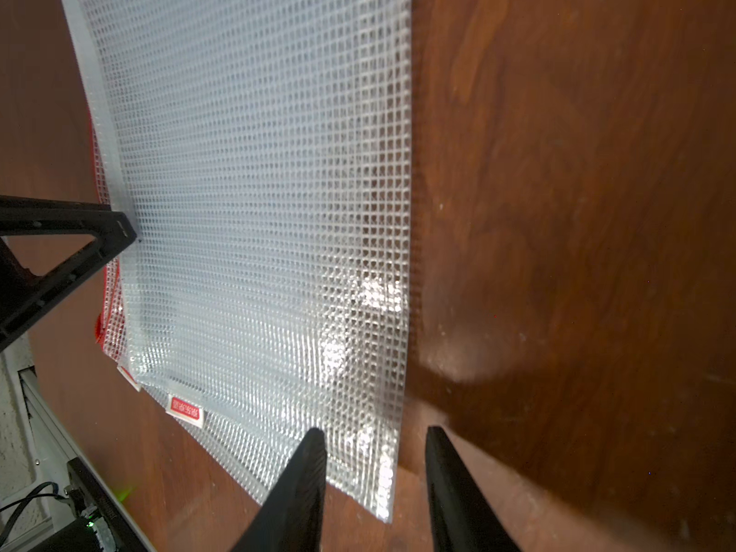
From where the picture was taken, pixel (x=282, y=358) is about 5.2 inches away.
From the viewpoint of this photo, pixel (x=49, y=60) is 8.3 inches away.
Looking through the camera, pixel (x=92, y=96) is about 6.9 inches away.
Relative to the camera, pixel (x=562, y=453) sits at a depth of 3.3 inches.
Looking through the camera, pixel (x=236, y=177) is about 4.9 inches away.
